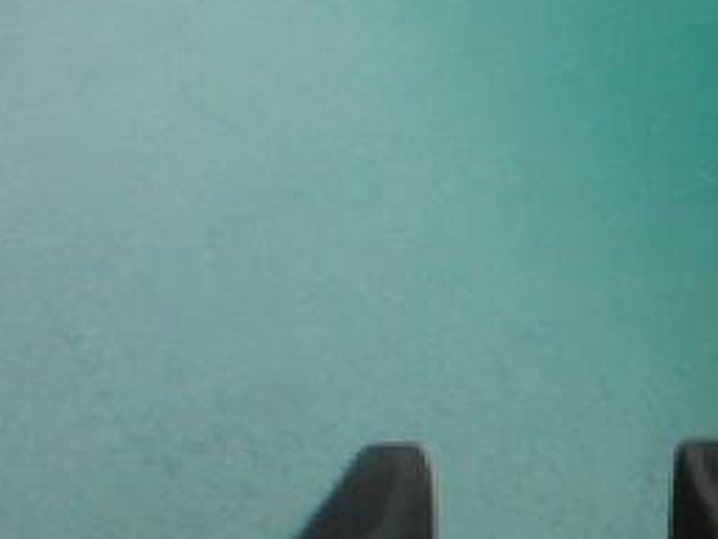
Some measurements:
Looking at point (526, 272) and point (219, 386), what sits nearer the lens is point (219, 386).
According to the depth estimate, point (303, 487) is 0.428 meters from the camera.
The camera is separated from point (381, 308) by 0.484 meters.
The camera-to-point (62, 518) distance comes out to 0.386 meters.
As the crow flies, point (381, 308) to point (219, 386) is 0.074 meters.
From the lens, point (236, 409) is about 0.432 meters away.
